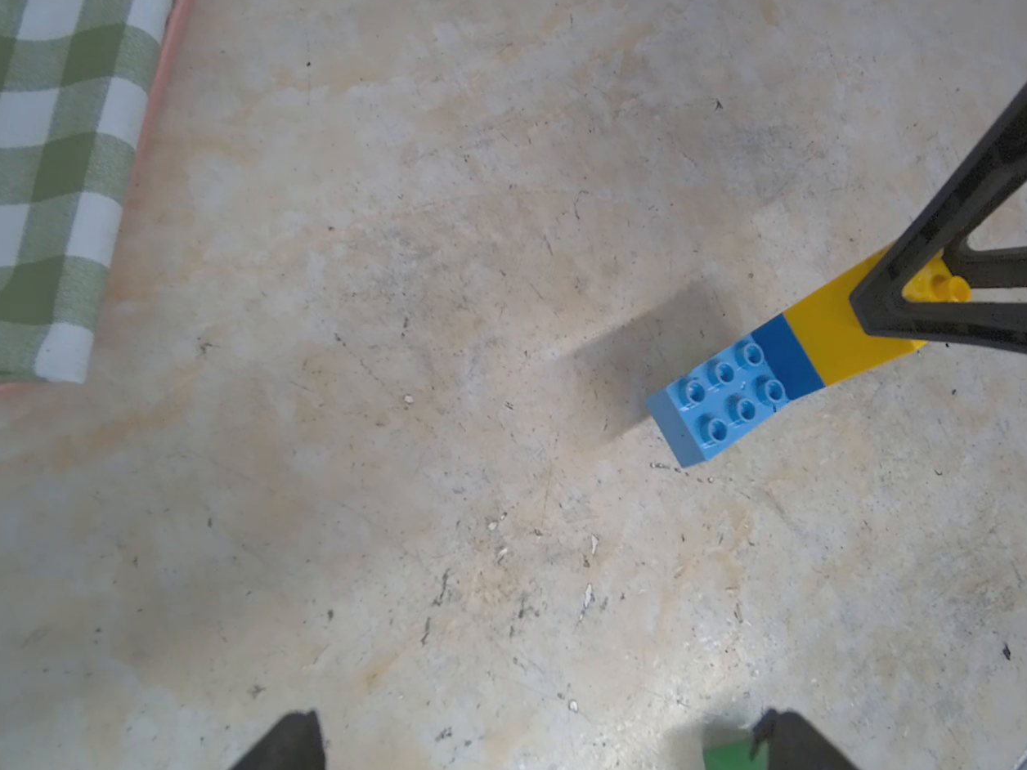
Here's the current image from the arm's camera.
- From end to end, how long is the light blue brick (inches)?
- 2.0 in.
- Find the distance between the light blue brick and the camera. Answer in inches.
- 8.3 in.
